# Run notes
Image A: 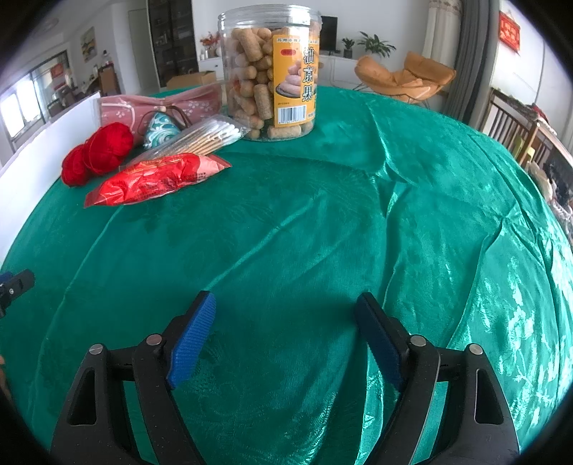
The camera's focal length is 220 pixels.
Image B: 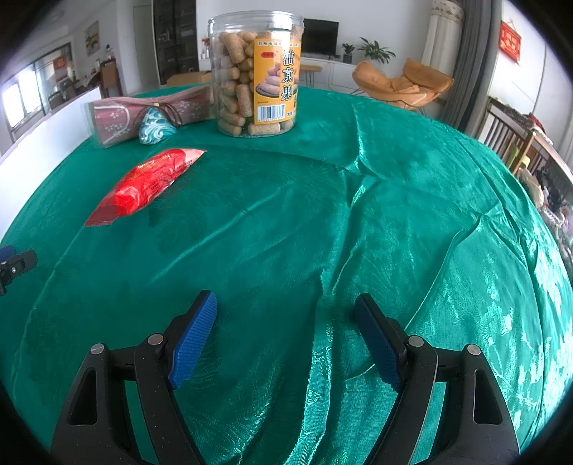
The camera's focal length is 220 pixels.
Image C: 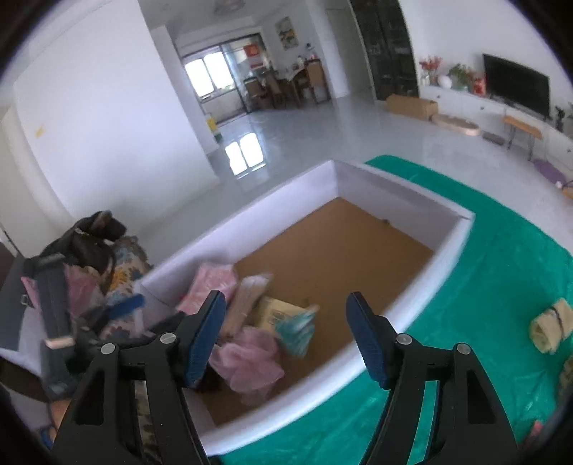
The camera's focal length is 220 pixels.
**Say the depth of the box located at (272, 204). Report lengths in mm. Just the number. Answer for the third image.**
417

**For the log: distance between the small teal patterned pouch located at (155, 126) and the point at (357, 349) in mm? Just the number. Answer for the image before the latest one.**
313

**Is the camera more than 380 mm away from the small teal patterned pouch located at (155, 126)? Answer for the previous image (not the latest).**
no

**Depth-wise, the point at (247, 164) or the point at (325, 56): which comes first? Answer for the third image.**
point at (247, 164)

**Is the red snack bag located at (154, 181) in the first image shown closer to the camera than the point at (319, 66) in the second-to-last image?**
yes

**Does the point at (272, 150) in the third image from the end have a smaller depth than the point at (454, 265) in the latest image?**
yes

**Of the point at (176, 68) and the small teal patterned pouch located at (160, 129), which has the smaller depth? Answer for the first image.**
small teal patterned pouch located at (160, 129)

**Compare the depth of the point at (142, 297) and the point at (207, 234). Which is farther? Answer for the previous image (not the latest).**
point at (207, 234)

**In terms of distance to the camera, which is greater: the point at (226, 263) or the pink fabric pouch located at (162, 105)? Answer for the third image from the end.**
pink fabric pouch located at (162, 105)

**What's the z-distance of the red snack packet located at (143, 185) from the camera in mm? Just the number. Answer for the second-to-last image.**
150

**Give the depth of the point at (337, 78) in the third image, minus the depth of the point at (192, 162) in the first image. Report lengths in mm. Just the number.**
3068

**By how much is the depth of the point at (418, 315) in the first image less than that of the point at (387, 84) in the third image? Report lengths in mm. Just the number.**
2269

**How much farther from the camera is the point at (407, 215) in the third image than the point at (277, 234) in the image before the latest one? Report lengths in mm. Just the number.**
184

